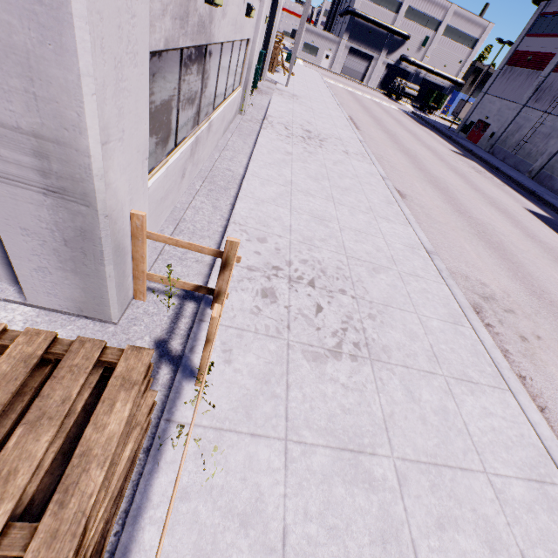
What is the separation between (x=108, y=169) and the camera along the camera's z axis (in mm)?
2236

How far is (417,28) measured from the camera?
5081 cm

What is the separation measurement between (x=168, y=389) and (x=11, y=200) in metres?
2.22

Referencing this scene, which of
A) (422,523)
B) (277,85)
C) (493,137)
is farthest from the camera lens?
(493,137)

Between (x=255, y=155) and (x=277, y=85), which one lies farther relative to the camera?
(x=277, y=85)

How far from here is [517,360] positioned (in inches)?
219

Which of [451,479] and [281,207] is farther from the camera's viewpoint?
[281,207]

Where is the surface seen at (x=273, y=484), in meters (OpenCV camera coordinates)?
(-0.05, 1.89, 2.57)

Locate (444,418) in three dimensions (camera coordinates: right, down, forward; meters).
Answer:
(2.18, 1.84, 3.68)

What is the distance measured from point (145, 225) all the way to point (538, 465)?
223 inches

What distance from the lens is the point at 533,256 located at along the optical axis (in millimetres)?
10594

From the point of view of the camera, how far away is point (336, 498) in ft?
8.69

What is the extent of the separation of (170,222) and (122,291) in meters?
2.11

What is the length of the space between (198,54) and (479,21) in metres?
72.1

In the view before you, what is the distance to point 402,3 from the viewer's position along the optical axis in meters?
48.8

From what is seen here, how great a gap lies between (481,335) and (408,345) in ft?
6.34

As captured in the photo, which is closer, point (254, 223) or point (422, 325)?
point (422, 325)

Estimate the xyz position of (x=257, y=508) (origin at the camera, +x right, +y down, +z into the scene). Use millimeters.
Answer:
(-184, 1983, 2408)

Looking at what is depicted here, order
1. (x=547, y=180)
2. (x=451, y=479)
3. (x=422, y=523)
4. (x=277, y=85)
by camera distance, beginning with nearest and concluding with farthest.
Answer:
(x=422, y=523)
(x=451, y=479)
(x=277, y=85)
(x=547, y=180)

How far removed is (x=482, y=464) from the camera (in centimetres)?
338

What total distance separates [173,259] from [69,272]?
172 cm

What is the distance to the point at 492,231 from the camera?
1131 centimetres

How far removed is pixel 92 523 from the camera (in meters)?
1.39
